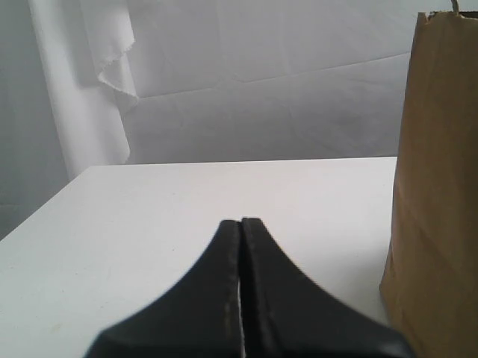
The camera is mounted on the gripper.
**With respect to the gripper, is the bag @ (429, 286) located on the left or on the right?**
Right.

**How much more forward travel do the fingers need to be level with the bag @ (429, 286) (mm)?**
About 107 mm.

